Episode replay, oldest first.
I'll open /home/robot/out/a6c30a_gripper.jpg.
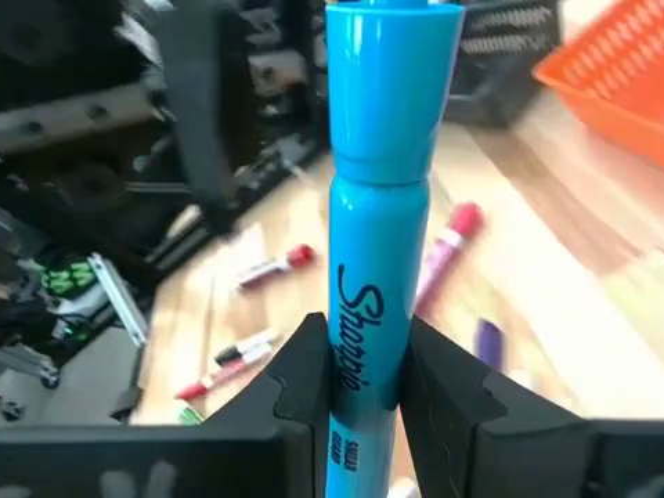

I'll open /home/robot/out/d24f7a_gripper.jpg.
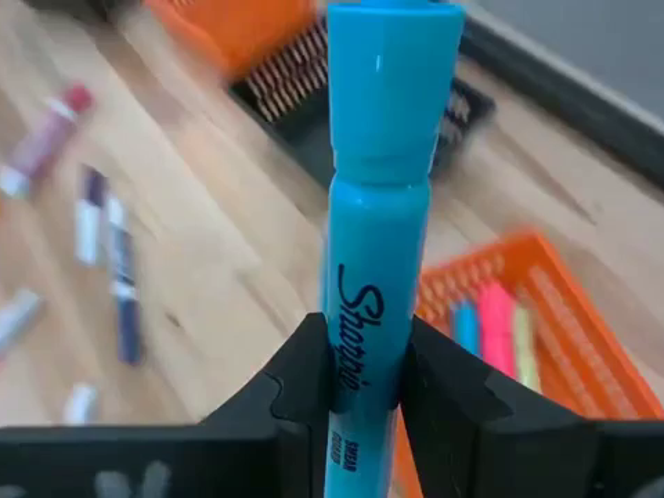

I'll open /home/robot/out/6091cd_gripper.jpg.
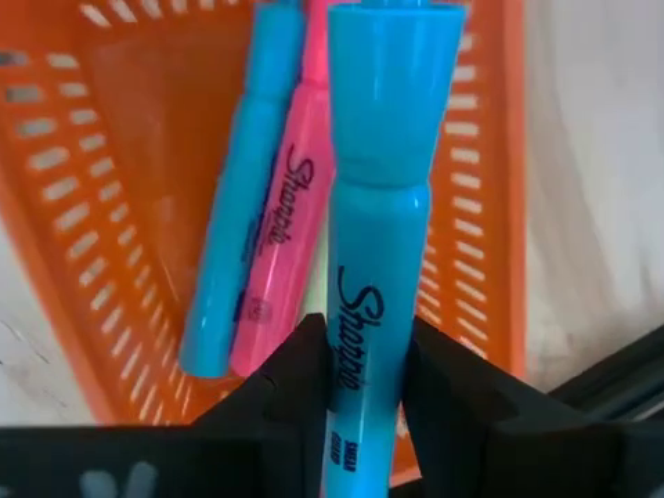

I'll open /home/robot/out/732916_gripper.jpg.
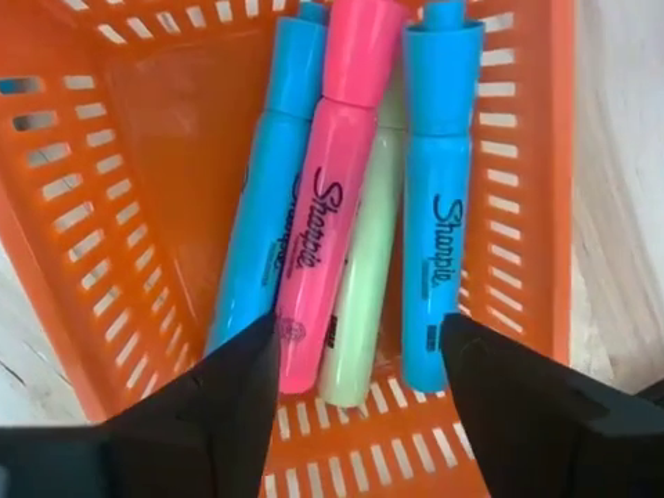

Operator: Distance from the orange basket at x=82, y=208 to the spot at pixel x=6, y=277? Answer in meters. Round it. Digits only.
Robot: 0.06
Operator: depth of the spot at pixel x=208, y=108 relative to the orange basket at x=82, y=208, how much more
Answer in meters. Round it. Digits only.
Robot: 0.03
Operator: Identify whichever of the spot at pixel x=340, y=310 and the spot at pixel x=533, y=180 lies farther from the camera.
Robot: spot at pixel x=340, y=310
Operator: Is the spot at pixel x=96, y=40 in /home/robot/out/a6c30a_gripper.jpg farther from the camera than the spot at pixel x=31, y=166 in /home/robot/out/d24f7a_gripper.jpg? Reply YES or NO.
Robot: NO
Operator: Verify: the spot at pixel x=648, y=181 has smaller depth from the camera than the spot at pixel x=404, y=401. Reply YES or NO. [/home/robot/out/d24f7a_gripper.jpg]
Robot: NO
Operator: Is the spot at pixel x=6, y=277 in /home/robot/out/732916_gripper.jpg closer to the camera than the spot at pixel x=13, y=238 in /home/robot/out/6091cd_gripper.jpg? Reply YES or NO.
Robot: NO
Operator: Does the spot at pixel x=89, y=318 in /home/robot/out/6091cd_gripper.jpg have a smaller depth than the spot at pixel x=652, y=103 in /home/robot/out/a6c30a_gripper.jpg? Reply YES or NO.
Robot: YES
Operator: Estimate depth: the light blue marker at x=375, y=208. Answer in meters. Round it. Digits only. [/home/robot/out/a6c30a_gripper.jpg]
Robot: 0.07
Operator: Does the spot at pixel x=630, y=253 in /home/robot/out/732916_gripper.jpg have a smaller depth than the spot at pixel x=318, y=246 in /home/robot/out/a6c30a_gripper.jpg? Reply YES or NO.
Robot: YES
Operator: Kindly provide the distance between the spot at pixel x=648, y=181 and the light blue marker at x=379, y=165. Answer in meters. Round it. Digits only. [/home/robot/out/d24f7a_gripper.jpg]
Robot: 0.30
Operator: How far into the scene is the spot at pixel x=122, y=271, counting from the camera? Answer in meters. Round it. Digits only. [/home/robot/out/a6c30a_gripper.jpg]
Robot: 0.67
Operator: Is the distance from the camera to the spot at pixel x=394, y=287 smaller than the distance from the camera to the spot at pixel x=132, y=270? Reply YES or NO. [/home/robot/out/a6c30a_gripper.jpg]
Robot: YES
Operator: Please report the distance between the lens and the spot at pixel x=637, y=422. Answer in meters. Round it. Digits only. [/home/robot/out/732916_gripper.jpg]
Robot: 0.06
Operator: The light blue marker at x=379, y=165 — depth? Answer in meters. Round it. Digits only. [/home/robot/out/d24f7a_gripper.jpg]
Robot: 0.07
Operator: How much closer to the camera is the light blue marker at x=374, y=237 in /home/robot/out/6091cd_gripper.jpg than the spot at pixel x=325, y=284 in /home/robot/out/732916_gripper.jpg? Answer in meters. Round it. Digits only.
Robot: 0.06
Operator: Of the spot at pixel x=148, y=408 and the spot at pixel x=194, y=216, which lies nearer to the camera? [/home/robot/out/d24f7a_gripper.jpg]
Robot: spot at pixel x=148, y=408
